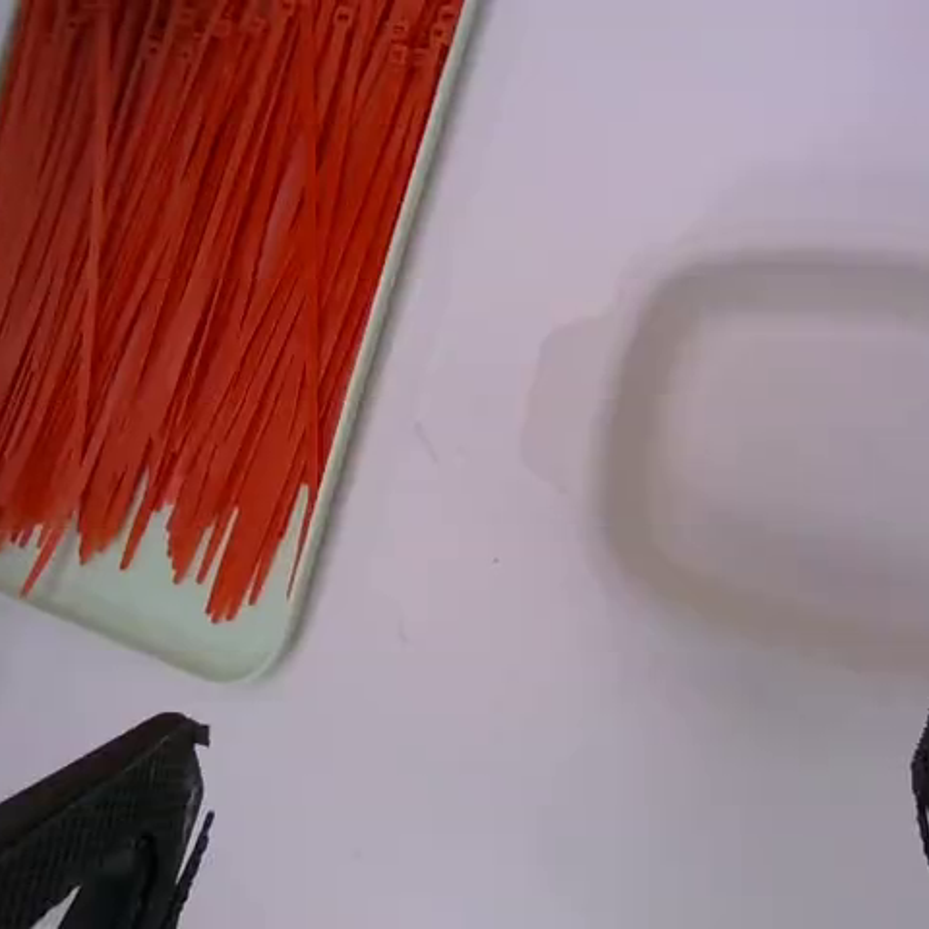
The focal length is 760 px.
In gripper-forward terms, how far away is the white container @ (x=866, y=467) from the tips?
About 181 millimetres
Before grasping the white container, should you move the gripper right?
Yes
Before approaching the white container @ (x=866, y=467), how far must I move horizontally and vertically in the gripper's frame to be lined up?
Right 111 millimetres and down 46 millimetres
